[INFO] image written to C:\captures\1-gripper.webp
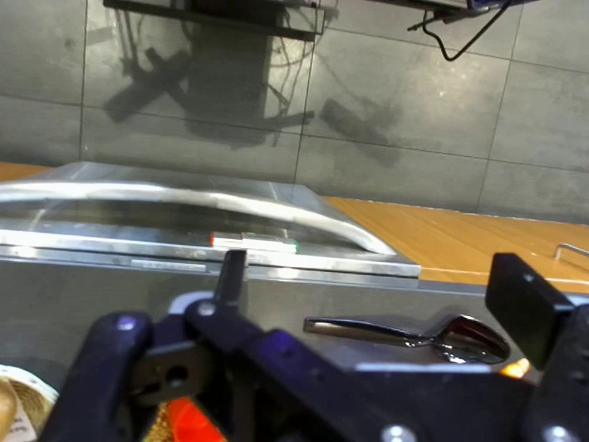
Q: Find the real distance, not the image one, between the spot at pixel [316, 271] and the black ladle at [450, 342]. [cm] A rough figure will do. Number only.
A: 17
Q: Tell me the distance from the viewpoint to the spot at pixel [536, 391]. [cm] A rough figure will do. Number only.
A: 8
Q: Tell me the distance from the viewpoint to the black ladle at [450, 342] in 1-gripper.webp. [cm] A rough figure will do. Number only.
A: 51
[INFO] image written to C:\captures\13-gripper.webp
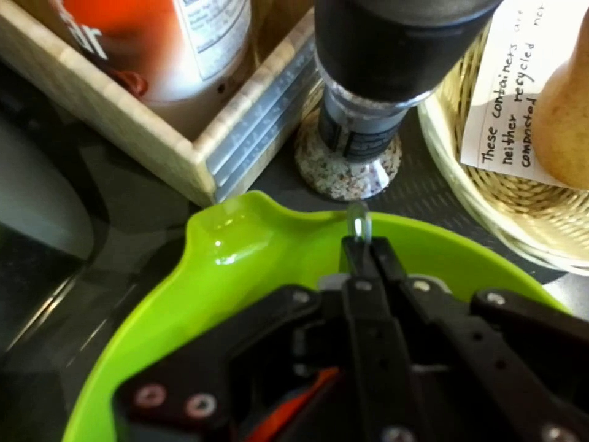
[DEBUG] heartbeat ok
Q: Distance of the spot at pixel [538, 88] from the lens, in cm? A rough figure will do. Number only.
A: 27
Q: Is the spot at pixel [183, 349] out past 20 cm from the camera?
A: no
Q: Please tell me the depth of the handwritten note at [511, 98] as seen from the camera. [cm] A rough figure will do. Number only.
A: 27
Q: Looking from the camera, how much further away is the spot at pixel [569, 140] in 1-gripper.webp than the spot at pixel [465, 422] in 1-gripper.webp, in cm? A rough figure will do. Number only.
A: 142
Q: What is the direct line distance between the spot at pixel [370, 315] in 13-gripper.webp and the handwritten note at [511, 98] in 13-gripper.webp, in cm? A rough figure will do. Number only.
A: 22
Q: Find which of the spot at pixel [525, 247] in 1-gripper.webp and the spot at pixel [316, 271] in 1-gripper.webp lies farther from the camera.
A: spot at pixel [525, 247] in 1-gripper.webp
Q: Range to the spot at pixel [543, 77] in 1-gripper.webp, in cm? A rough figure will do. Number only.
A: 143
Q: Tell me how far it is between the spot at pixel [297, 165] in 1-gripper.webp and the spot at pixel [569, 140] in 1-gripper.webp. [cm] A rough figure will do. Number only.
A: 91
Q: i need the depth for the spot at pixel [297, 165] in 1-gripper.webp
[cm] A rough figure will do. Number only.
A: 137
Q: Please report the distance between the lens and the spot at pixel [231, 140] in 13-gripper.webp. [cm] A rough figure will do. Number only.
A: 18
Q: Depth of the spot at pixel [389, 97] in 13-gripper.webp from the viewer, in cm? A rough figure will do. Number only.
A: 16
